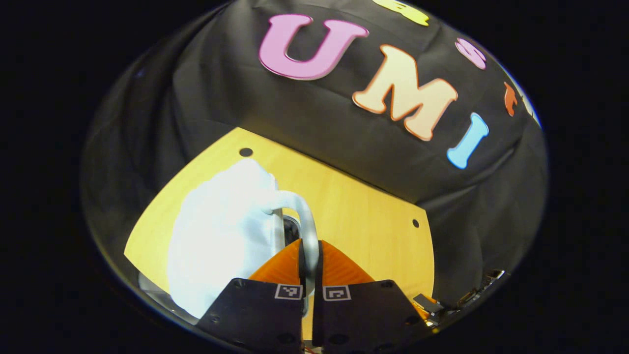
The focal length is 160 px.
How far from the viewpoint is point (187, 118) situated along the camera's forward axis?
1.806ft

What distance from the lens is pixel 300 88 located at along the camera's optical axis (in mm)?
435

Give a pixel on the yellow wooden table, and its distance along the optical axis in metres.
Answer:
[363,216], 0.540 metres

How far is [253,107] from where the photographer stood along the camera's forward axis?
526 millimetres

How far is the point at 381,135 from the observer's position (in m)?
0.496

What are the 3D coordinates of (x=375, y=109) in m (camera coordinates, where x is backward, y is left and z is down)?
(-0.433, -0.198, -0.258)

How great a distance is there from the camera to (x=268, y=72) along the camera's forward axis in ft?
1.308

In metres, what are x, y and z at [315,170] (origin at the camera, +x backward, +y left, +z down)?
(-0.626, -0.008, -0.042)

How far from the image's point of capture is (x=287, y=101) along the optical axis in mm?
481

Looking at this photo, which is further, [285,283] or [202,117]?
[202,117]

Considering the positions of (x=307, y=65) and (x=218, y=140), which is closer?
(x=307, y=65)

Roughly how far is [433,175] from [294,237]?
0.613m

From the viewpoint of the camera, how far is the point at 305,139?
59.1cm

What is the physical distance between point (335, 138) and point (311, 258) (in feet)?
1.678

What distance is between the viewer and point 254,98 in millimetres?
493

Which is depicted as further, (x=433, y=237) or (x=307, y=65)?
(x=433, y=237)

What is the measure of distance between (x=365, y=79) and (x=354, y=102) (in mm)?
97

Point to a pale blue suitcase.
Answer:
(220,236)

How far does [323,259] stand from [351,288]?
1.71 inches
